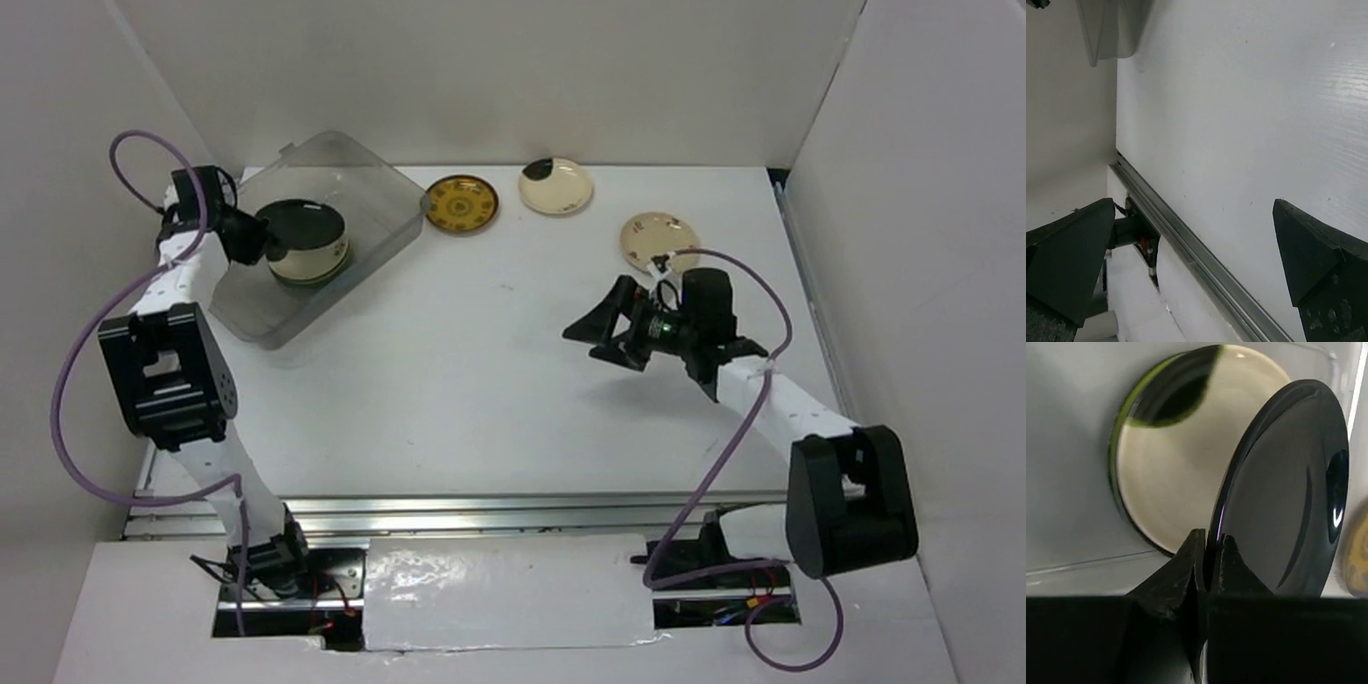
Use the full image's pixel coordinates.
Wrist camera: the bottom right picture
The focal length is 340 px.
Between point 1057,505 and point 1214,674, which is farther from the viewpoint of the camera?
point 1057,505

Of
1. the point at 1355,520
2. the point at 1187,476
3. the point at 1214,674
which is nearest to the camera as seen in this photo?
the point at 1214,674

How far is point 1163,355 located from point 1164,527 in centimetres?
12.0

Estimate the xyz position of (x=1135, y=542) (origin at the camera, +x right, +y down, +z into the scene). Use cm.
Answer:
(-4.7, 2.3, 27.1)

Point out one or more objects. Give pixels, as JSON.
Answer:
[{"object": "glossy black plate", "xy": [1289, 490]}]

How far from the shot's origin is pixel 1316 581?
0.239 meters

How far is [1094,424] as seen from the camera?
230 mm

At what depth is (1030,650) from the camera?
0.107 feet

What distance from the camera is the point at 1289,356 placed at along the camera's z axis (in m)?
0.289

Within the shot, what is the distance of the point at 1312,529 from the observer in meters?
0.227

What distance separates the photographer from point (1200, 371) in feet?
0.752

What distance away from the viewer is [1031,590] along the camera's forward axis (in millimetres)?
243

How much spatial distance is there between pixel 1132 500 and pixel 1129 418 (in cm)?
5.2

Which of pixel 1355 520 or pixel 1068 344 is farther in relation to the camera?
pixel 1355 520

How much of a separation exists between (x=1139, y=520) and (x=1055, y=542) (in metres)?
0.060

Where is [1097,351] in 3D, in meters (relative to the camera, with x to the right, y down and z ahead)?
(-0.062, -0.102, 0.217)

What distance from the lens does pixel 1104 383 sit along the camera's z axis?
22.6 cm

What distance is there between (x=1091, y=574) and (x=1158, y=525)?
0.210 ft
